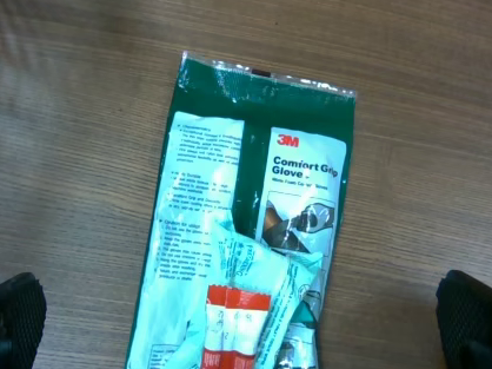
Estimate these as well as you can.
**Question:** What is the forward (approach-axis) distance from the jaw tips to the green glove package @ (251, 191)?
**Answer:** Approximately 16 cm.

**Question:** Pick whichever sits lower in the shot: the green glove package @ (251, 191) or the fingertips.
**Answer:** The fingertips.

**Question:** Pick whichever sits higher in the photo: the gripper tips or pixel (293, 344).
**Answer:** The gripper tips.

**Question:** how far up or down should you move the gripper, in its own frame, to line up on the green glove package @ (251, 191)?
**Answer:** 7 cm down.

